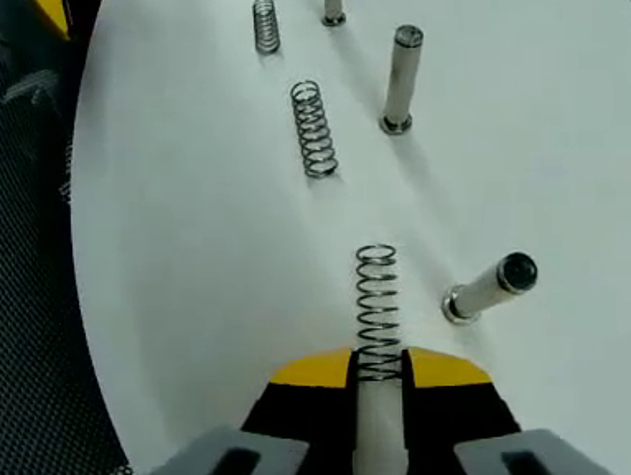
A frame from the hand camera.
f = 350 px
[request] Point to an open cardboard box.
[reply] This image doesn't seem to have an open cardboard box in it.
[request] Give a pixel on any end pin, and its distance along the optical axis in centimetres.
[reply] column 490, row 289, 9.0 centimeters
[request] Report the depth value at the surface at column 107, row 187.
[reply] approx. 17.3 centimeters
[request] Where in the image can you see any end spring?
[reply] column 376, row 305
